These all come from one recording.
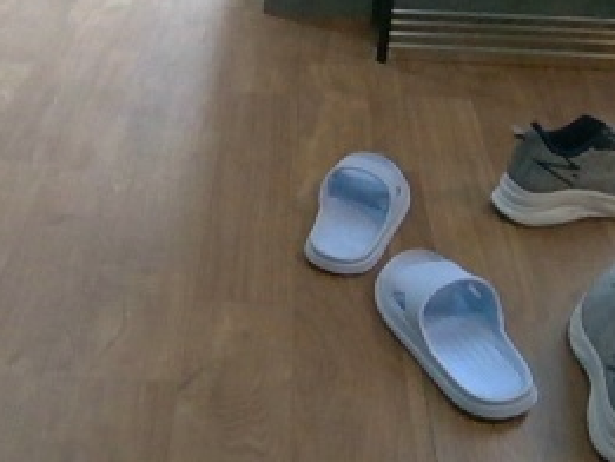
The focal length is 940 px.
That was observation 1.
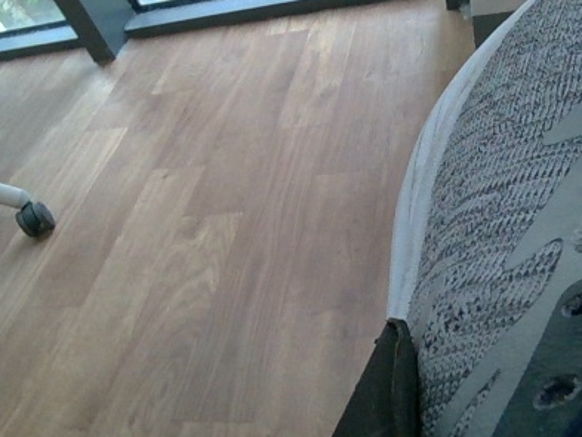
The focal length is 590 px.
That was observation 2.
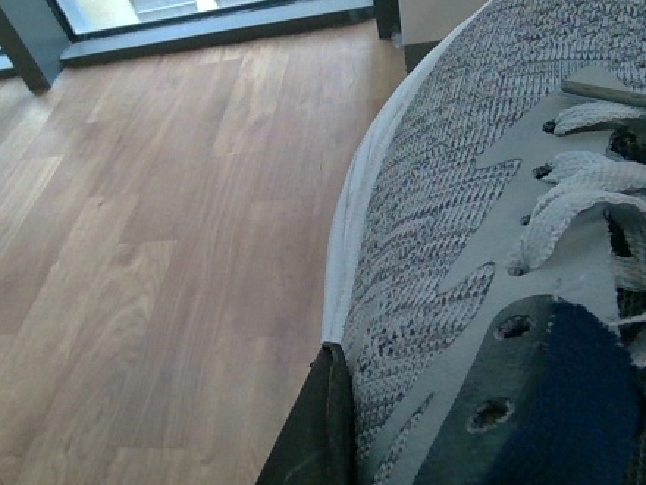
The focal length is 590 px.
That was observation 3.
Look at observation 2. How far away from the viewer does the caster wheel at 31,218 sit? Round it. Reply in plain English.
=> The z-distance from the camera to the caster wheel at 31,218 is 1.08 metres.
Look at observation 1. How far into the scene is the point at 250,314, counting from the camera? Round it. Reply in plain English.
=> Measured from the camera, the point at 250,314 is 0.96 metres away.
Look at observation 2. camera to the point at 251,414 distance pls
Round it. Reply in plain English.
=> Along the camera's viewing axis, the point at 251,414 is 0.69 metres out.
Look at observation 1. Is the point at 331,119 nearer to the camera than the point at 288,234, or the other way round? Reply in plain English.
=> In the depth comparison of the point at 288,234 and the point at 331,119, the closer one is the point at 288,234.
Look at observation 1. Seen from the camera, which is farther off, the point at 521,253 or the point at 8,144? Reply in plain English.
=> Of the point at 521,253 and the point at 8,144, the one with the larger depth is the point at 8,144.
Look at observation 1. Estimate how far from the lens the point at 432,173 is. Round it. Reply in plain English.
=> The picture puts the point at 432,173 at a depth of 1.24 metres.
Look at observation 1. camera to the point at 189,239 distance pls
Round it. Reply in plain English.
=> From the lens, the point at 189,239 is about 1.08 metres away.
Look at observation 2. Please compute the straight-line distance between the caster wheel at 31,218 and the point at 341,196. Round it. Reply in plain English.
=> The estimated distance from the point at 341,196 to the caster wheel at 31,218 is 0.56 metres.
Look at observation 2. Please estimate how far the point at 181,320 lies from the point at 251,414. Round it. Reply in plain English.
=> Going straight from the point at 181,320 to the point at 251,414 covers 0.19 metres.
